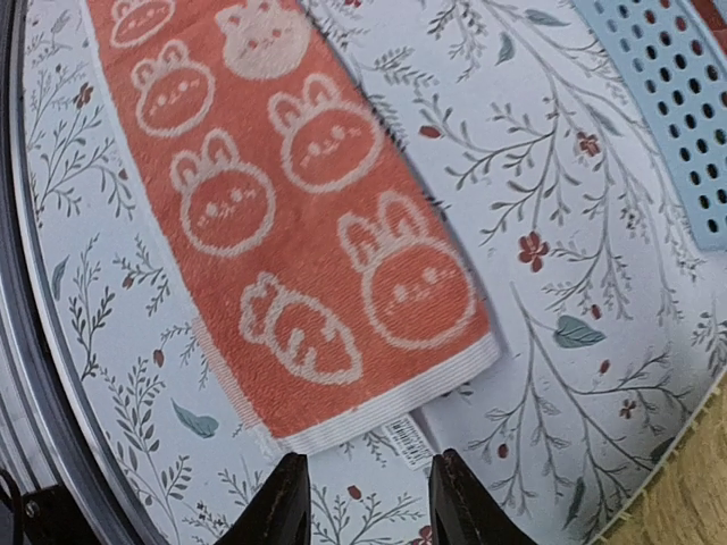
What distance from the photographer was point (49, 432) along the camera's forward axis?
17.3 centimetres

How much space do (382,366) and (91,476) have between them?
8.03 inches

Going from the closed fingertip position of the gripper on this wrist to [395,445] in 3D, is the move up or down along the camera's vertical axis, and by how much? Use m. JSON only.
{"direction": "down", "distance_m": 0.033}

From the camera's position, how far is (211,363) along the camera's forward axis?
0.176m

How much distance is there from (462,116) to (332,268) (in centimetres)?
10.5

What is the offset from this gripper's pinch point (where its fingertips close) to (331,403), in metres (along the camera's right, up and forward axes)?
(-0.017, -0.008, 0.075)

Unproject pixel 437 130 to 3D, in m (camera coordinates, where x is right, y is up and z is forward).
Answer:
(0.037, 0.072, 0.188)

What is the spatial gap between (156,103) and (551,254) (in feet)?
0.755

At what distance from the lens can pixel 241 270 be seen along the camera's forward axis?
0.180 m

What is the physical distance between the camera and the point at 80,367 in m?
0.177

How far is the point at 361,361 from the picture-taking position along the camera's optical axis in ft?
0.552

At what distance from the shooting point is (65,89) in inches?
7.55

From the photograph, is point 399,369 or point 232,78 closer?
point 399,369

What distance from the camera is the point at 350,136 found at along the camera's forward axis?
17.6cm

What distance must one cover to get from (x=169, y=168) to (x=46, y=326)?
5.16 inches

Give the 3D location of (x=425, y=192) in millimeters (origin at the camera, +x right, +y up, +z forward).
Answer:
(29, 38, 185)

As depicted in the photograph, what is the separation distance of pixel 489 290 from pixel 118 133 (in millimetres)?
225

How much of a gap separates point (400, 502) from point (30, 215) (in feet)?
0.926

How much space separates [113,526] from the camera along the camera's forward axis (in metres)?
0.172

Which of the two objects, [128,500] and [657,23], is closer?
[657,23]

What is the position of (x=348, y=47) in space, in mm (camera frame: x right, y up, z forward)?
(-10, 125, 192)

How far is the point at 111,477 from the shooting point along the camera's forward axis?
0.172 m

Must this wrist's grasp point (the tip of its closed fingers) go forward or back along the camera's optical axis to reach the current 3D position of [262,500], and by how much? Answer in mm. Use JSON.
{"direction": "back", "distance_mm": 24}

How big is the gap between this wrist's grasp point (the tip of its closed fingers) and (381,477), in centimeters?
9.5
